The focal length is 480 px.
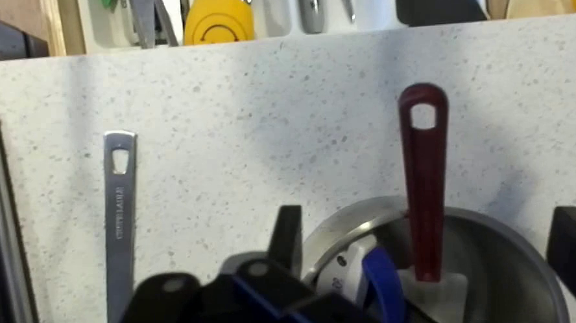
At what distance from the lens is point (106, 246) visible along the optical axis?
0.345 metres

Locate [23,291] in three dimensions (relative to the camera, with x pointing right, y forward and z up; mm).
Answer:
(-176, 335, -88)

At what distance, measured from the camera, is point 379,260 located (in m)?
0.267

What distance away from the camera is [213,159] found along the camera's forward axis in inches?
13.60

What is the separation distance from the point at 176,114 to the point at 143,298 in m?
0.248

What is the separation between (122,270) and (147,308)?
26.1cm

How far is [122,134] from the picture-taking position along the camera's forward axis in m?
0.341

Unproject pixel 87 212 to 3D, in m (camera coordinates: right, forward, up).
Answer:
(-0.137, 0.344, -0.036)

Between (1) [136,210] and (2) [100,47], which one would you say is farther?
(2) [100,47]

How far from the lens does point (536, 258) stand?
26.0 centimetres

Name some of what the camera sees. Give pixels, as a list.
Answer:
- red-handled spatula (425, 180)

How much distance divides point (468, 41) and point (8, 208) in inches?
13.43

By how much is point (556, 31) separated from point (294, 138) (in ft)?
0.711

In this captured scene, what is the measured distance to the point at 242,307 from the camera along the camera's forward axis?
0.112 meters

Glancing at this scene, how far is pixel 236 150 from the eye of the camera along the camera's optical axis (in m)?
0.346

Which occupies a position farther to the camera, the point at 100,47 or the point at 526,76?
the point at 100,47

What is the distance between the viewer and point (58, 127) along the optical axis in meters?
0.340

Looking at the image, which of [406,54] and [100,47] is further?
[100,47]
